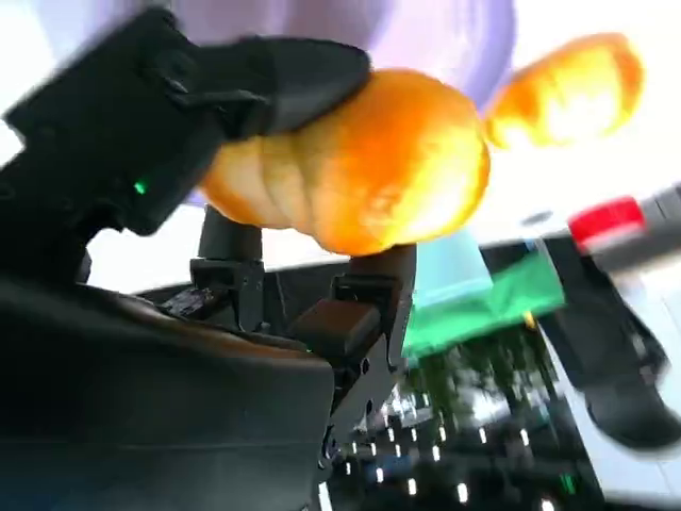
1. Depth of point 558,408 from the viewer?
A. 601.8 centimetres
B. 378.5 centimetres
B
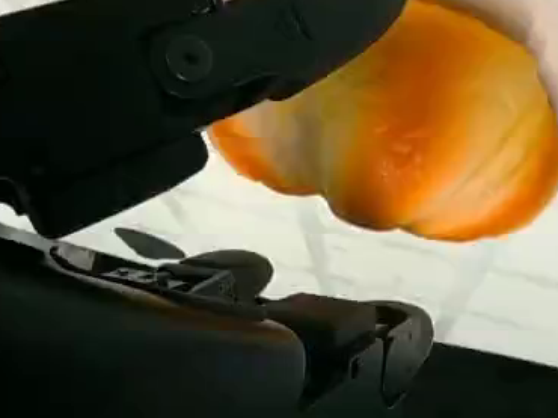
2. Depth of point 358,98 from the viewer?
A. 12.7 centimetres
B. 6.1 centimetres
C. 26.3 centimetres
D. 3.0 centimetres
A
